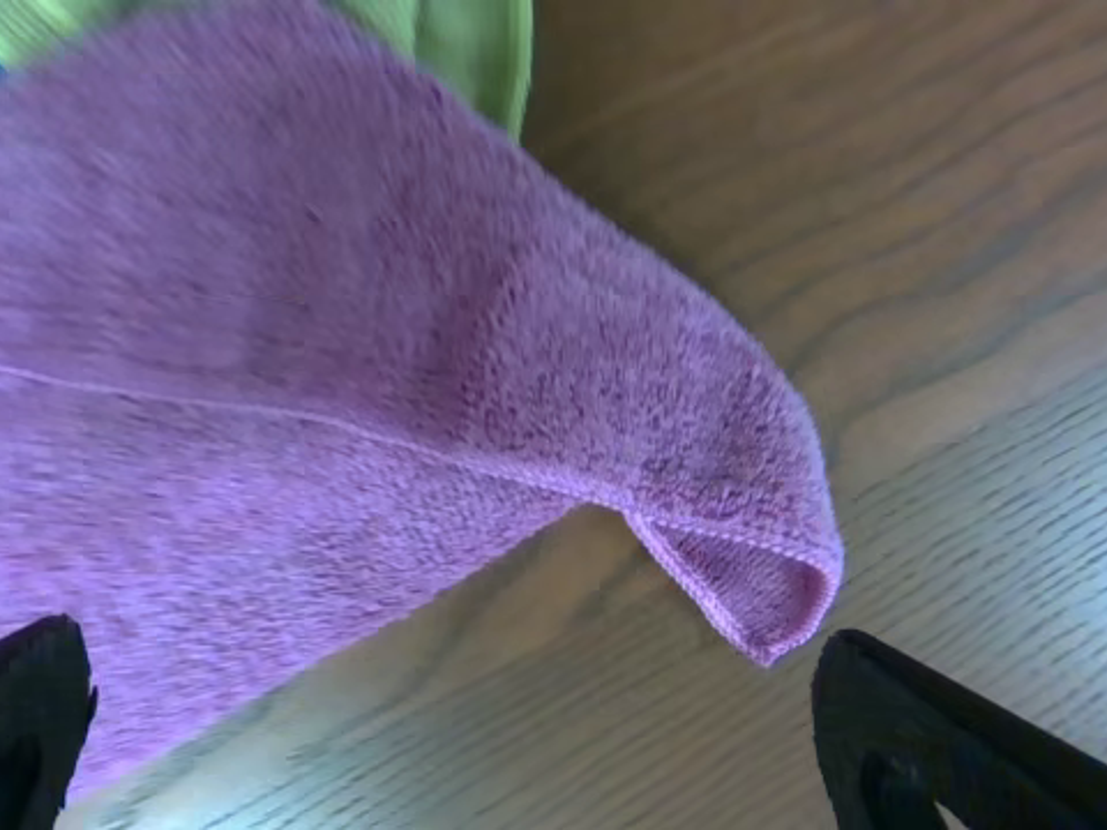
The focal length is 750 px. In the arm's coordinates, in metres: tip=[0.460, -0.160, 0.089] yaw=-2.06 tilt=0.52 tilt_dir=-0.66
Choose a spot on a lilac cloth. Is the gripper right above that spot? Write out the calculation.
Lilac cloth: pixel (330, 346)
Where the gripper would land: (412, 588)
Error right in the picture ~ -0.019 m
Error up in the picture ~ 0.052 m
Picture right, in the arm's axes = (cos(yaw), sin(yaw)) = (cos(-2.06), sin(-2.06)) = (-0.470, -0.883)
Picture up, in the arm's axes = (-sin(yaw), cos(yaw)) = (0.883, -0.470)
Move = error right * picture right + error up * picture up = -0.019 * (-0.470, -0.883) + 0.052 * (0.883, -0.470) = (0.055, -0.008) m
New position = tip + move = (0.460, -0.160) + (0.055, -0.008) = (0.515, -0.168) m
Distance to move = sqrt(0.055**2 + (-0.008)**2) = 0.056 m
Lined up (within 0.02 m)? 0.056 >= 0.02, so no
